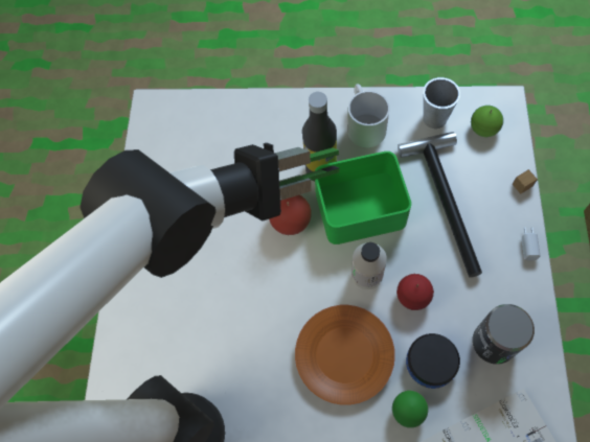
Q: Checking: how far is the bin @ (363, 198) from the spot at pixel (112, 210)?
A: 63.9 cm.
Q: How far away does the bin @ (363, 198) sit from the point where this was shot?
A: 116.0 cm.
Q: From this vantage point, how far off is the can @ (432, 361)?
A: 100.0 cm.
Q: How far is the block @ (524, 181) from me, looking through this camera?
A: 112.2 cm.
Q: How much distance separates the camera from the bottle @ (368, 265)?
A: 100.7 cm.
